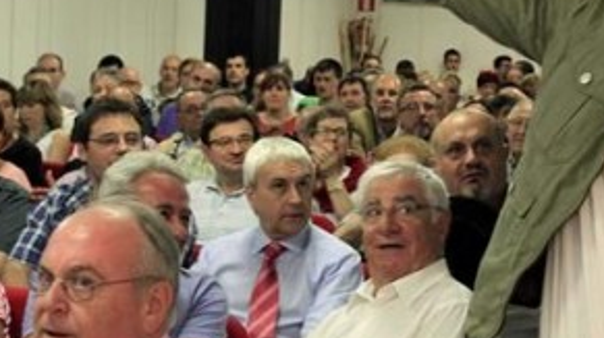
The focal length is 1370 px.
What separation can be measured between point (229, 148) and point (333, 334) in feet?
6.98

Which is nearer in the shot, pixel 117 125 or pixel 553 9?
pixel 553 9

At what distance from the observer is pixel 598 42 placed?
1.57 metres

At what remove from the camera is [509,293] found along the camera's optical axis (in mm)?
1547

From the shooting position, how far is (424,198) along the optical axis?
10.9 ft

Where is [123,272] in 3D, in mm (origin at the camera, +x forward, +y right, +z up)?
(2345, -305, -177)

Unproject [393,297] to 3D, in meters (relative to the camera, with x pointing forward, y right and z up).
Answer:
(3.16, 0.21, -0.30)

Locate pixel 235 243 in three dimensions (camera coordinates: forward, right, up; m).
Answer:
(4.15, -0.20, -0.23)

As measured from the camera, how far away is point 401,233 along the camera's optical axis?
324 cm

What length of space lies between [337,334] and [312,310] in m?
0.66

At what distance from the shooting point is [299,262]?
13.2 ft

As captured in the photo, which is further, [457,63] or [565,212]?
[457,63]

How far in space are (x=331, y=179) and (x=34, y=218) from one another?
1626 millimetres

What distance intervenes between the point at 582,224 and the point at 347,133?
15.3 ft

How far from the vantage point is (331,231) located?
4735 mm

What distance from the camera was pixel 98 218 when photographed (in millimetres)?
2404

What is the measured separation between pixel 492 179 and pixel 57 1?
10.0 metres

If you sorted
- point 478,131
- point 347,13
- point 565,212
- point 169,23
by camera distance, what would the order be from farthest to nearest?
point 347,13 > point 169,23 > point 478,131 > point 565,212

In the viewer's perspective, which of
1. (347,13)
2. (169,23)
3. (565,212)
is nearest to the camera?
(565,212)

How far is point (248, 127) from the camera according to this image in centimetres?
534

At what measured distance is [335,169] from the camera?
5.87m

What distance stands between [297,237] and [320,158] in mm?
1734
